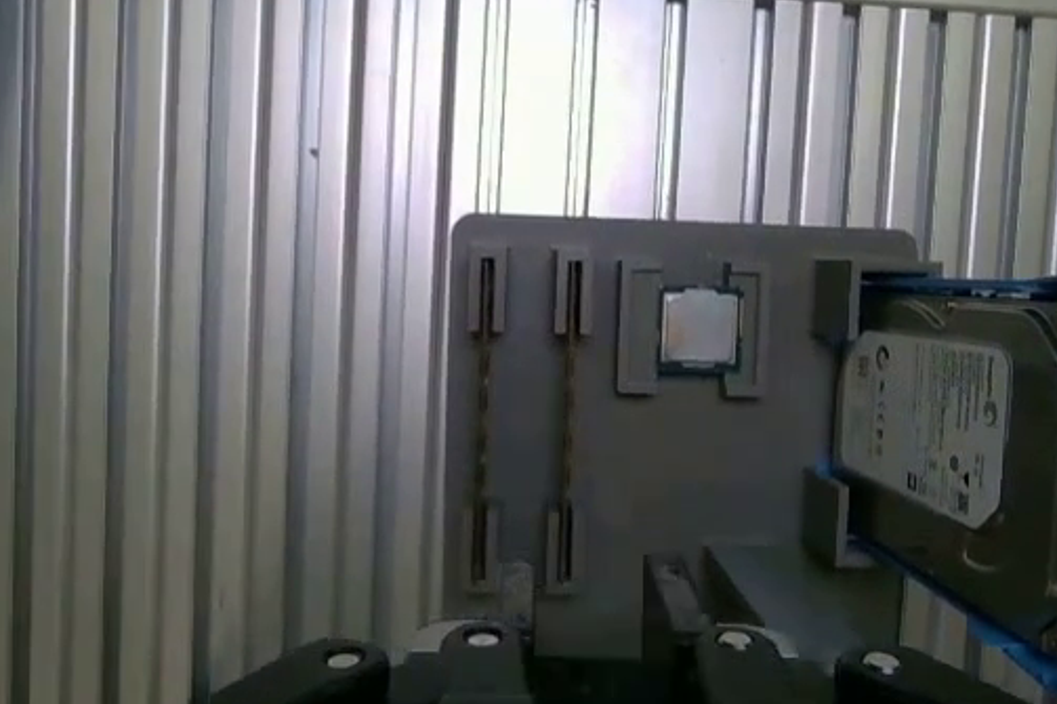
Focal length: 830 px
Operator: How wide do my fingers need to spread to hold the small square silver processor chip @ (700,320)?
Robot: Probably around 3.3 cm.
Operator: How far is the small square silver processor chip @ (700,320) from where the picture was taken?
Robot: It's about 35.2 cm away.
